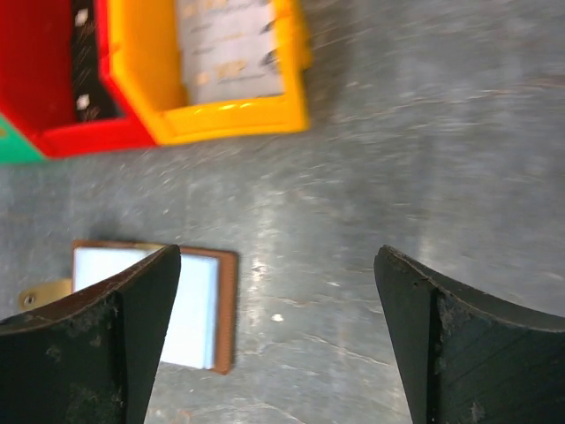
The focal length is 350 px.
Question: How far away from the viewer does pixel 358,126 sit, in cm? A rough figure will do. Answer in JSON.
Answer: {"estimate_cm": 26}

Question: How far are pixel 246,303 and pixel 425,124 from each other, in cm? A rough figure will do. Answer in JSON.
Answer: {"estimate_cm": 20}

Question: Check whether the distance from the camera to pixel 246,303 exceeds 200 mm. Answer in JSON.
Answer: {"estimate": true}

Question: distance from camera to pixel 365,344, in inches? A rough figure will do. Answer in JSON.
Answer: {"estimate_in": 10}

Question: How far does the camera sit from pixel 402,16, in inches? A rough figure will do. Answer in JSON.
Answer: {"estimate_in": 10}

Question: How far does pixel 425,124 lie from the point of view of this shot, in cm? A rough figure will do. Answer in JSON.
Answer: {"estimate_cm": 25}

